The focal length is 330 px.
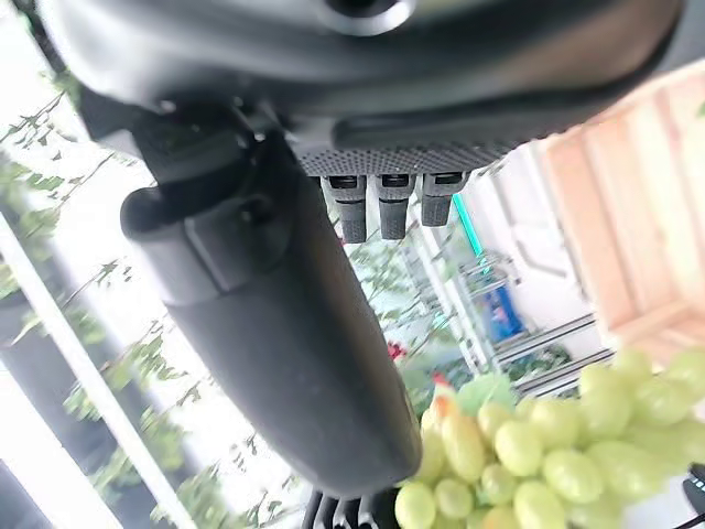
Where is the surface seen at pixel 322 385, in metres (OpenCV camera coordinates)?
(-0.006, 0.021, 0.061)

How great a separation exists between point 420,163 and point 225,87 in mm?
48

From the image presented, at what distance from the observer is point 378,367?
7.1 centimetres

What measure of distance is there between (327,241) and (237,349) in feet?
0.080

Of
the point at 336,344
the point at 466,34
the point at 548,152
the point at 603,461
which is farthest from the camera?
the point at 548,152

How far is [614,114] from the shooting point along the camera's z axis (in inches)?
16.44

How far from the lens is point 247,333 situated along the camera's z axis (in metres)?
0.054

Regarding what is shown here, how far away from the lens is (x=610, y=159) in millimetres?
438

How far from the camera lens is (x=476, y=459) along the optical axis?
15.7 cm

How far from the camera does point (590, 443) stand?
0.145m

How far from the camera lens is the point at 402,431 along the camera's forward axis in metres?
0.081

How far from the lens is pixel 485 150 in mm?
63

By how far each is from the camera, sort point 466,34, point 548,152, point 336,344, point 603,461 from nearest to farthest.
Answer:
1. point 466,34
2. point 336,344
3. point 603,461
4. point 548,152

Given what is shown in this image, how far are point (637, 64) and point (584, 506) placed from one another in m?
0.164

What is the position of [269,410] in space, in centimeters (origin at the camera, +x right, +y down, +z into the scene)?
(-1.5, 2.5, 6.1)

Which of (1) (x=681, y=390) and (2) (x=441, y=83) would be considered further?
(1) (x=681, y=390)

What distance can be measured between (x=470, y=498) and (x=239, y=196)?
0.170 metres

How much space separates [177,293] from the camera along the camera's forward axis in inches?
1.97

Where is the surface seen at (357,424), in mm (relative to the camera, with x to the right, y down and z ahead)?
(1, 31, 68)

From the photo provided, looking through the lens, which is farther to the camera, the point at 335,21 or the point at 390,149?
the point at 390,149

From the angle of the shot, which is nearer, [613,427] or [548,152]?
[613,427]

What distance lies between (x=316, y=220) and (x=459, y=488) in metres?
0.155

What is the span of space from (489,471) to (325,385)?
134 millimetres
